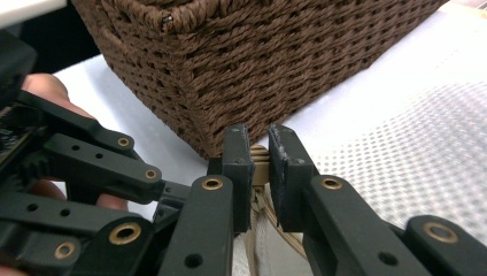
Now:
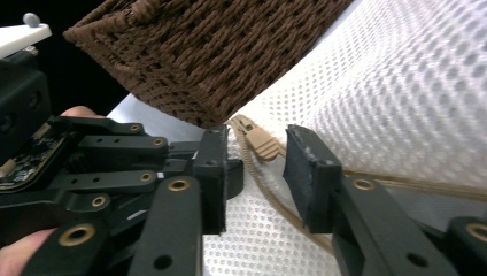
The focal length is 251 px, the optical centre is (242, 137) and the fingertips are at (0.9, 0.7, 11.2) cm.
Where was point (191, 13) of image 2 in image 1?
[229, 38]
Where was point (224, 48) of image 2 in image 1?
[243, 81]
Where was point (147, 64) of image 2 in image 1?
[153, 62]
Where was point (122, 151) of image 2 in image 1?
[102, 169]
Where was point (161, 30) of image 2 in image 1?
[193, 46]
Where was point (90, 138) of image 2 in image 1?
[62, 139]
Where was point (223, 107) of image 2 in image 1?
[218, 137]
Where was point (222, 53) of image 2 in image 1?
[239, 85]
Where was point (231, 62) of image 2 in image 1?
[243, 96]
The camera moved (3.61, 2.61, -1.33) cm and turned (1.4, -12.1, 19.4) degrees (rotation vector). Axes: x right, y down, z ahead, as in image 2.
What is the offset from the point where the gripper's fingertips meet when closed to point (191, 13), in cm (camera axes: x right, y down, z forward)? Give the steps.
In image 1: (229, 38)
Lens distortion: small
With the camera's turn undone = (229, 38) rotated by (-1.4, 12.1, -19.4) degrees = (250, 46)
Shift in x = 250 - 191 = 59 px
Pixels from centre = 250 - 242 = 8 px
Depth = (focal length * move right - pixels from centre * move ahead) / shift = (251 * 3.61 - 8 * (-1.33)) / 59 = (906.11 - (-10.64)) / 59 = 916.75 / 59 = 15.5 cm
Right of the camera ~ -3.2 cm
Down from the camera ~ -7.8 cm
Offset = (right, down, depth) - fingertips = (-3.2, -7.8, 15.5) - (0.9, 0.7, 11.2) = (-4.1, -8.5, 4.3) cm
Between the fingers? no
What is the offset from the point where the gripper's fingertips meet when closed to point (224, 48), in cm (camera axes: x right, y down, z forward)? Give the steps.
In image 1: (243, 81)
Lens distortion: small
With the camera's turn undone = (243, 81) rotated by (-1.4, 12.1, -19.4) degrees = (278, 80)
Shift in x = 278 - 224 = 54 px
Pixels from centre = 278 - 242 = 36 px
Depth = (focal length * move right - pixels from centre * move ahead) / shift = (251 * 3.61 - 36 * (-1.33)) / 54 = (906.11 - (-47.88)) / 54 = 953.99 / 54 = 17.7 cm
Right of the camera = (x - centre x) * depth / focal length = (224 - 242) * 17.7 / 251 = -1.3 cm
Down from the camera = (y - centre y) * depth / focal length = (48 - 137) * 17.7 / 251 = -6.3 cm
Offset = (right, down, depth) - fingertips = (-1.3, -6.3, 17.7) - (0.9, 0.7, 11.2) = (-2.2, -7.0, 6.5) cm
Between the fingers? no
